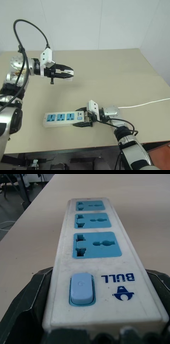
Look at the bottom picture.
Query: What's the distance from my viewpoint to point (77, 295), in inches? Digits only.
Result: 2.5
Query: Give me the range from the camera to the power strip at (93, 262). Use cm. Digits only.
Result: 8.4
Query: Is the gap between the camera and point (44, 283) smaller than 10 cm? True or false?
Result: True.
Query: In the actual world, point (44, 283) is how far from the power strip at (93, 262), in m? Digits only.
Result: 0.030
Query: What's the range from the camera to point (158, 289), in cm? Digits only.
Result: 7.0
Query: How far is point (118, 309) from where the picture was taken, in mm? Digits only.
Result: 62
